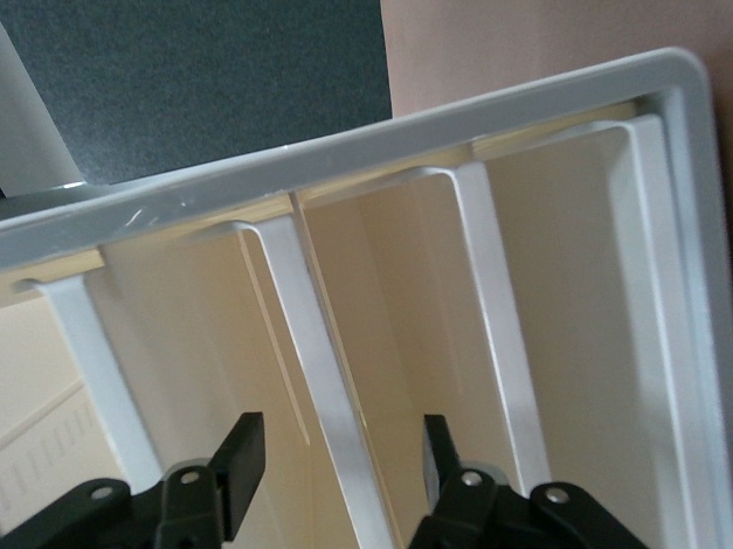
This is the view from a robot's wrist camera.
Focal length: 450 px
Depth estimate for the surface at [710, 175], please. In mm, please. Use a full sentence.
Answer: In this image, the depth of the surface at [710, 175] is roughly 159 mm.
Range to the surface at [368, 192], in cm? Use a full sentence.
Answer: Seen from the camera, the surface at [368, 192] lies at a depth of 15.8 cm.
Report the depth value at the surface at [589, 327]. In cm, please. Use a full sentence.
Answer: The camera is separated from the surface at [589, 327] by 22.4 cm.
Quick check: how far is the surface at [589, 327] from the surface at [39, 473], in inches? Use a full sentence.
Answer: The surface at [589, 327] and the surface at [39, 473] sit about 10.2 in from each other.
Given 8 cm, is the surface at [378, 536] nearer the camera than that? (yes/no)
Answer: no
